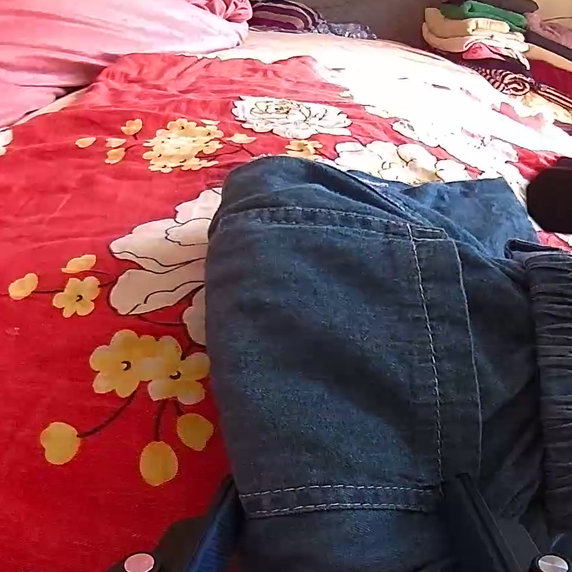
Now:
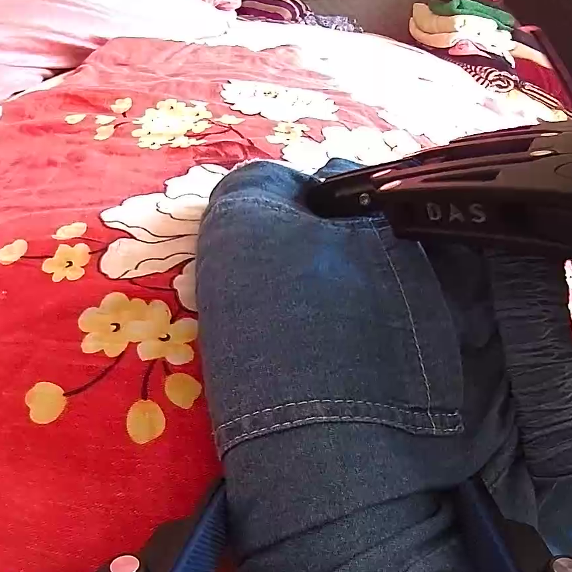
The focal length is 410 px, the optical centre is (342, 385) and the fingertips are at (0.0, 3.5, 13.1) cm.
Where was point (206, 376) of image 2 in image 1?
[218, 407]
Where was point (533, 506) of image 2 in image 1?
[545, 541]
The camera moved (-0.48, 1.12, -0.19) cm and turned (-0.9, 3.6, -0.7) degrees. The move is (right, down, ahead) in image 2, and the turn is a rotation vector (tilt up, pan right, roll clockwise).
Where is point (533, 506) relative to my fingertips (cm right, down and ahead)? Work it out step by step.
Match in image 1: (545, 541)
Lens distortion: too large to triangulate
Depth ≈ 12.9 cm
Right of the camera ≈ 6.7 cm
Down from the camera ≈ 4.3 cm
Offset = (right, down, depth) − fingertips = (6.7, 4.3, 12.9) − (0.0, 3.5, 13.1) = (6.7, 0.8, -0.2) cm
Between the fingers? no
